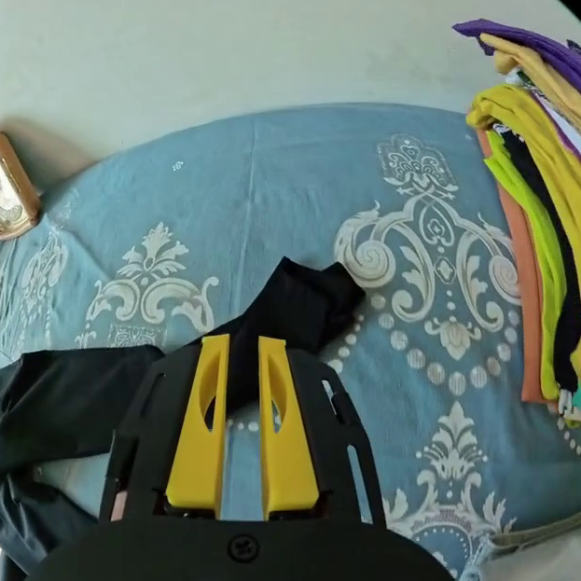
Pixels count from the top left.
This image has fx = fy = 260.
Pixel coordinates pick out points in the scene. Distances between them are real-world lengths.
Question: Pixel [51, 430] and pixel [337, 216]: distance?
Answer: approx 41 centimetres

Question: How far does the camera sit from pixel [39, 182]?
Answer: I'd say 46 centimetres.

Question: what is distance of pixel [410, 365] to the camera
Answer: Estimated at 18 centimetres.

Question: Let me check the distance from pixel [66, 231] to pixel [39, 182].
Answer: Roughly 31 centimetres in a straight line.

